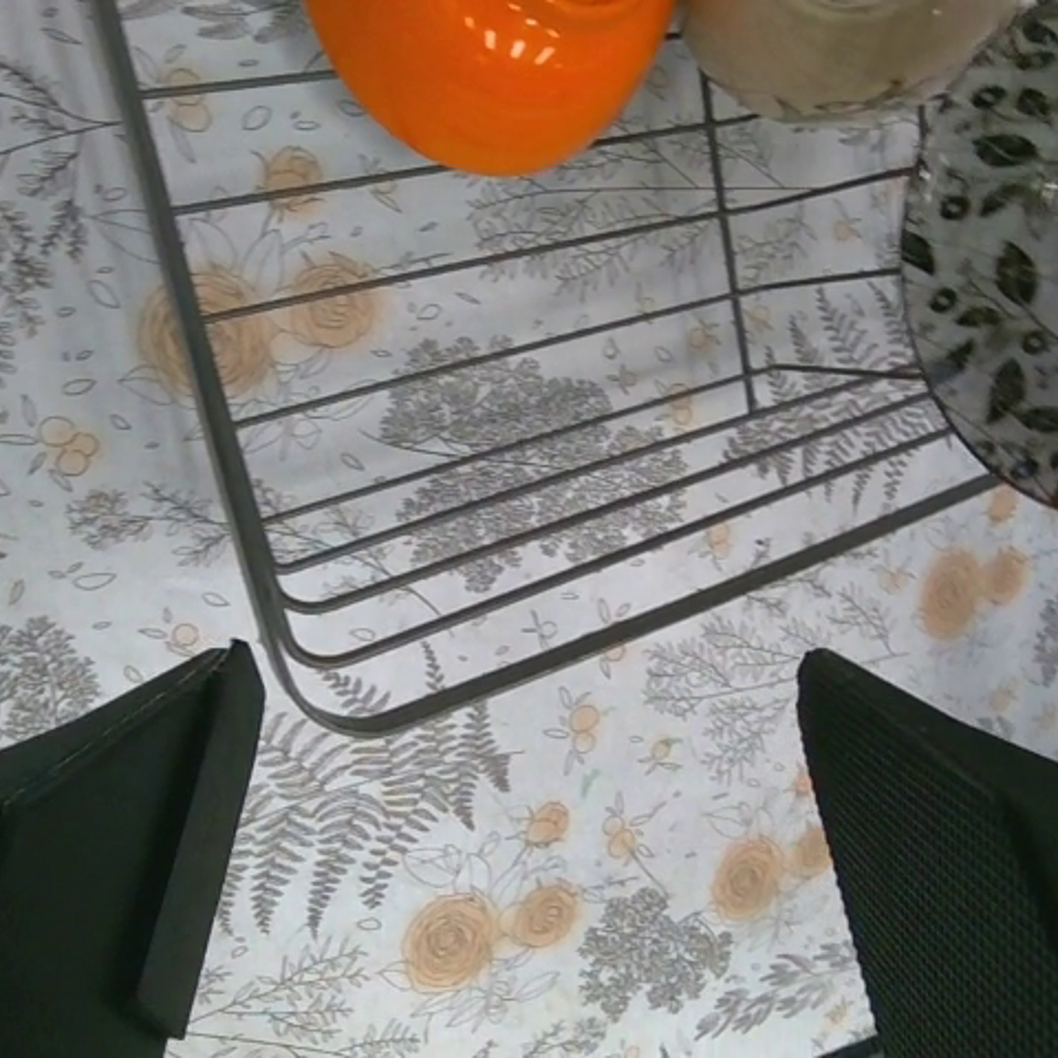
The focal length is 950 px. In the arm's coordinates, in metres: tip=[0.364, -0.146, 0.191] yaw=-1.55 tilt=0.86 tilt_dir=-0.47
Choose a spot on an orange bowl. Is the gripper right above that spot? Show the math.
Orange bowl: at (494, 82)
Going straight down, the gripper lands at: (262, 530)
Gap right in the picture ≈ 0.054 m
Gap up in the picture ≈ 0.127 m
Picture right, in the arm's axes = (cos(yaw), sin(yaw)) = (cos(-1.55), sin(-1.55)) = (0.021, -1.000)
Picture up, in the arm's axes = (-sin(yaw), cos(yaw)) = (1.000, 0.021)
Move = gap right × picture right + gap up × picture up = 0.054 × (0.021, -1.000) + 0.127 × (1.000, 0.021) = (0.128, -0.051) m
Target = tip + move = (0.364, -0.146) + (0.128, -0.051) = (0.492, -0.197) m
Distance to move = √(0.128² + (-0.051)²) = 0.138 m
Lined up (within 0.02 m)? 0.138 ≥ 0.02, so no
